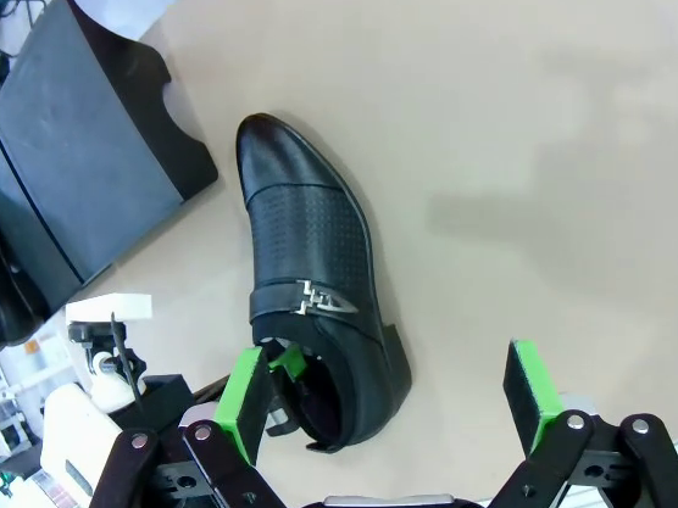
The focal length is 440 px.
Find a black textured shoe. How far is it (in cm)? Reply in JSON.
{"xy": [312, 303], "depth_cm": 30.0}
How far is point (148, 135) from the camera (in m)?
0.340
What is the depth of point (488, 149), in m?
0.316
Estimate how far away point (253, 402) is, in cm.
11.1
